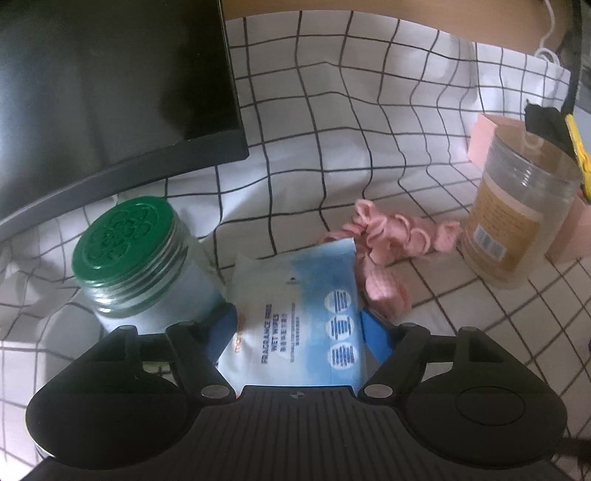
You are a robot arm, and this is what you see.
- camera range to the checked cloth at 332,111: 23.0 centimeters.
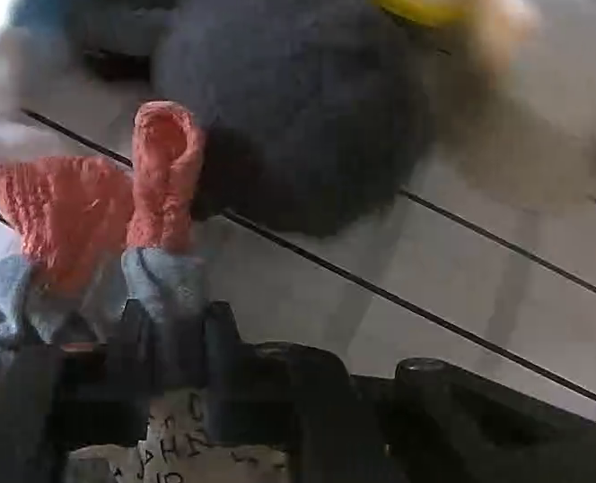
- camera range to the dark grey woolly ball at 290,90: 16.1 centimeters.
